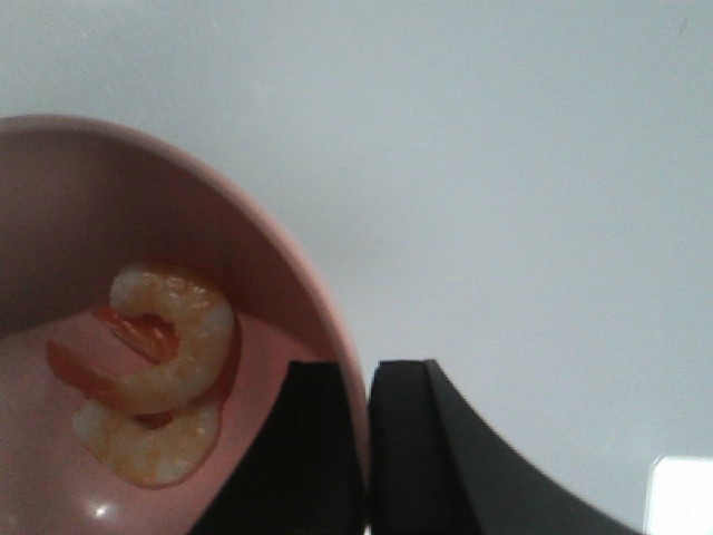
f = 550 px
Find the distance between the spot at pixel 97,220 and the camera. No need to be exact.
14 cm.
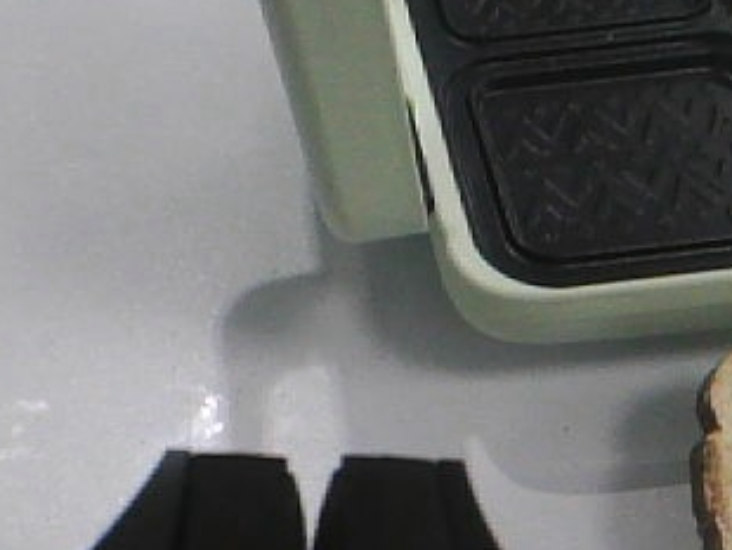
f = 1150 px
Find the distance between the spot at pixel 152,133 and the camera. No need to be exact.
52 cm.
